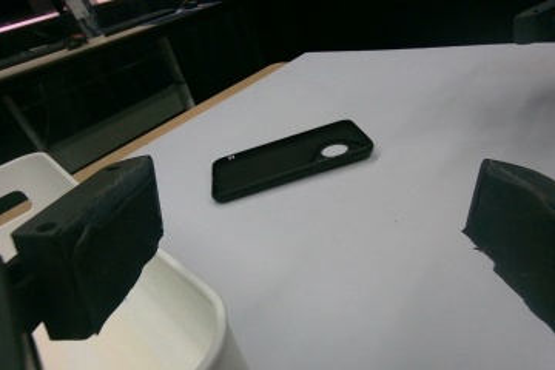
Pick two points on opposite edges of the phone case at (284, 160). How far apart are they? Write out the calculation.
Physical span ≈ 17.0 cm
Edge pixels: (213, 183), (366, 135)
Span in the image = √((366 - 213)² + (183 - 135)²) = 160 px
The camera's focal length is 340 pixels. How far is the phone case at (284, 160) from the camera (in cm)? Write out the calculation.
Depth = focal length · physical span / span in the image = 340 · 17.0 / 160 = 36.1 cm
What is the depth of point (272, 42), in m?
1.52
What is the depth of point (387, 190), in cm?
28.6
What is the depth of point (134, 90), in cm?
188.7
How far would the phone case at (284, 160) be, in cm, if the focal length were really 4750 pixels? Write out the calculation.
Depth = focal length · physical span / span in the image = 4750 · 17.0 / 160 = 504.7 cm
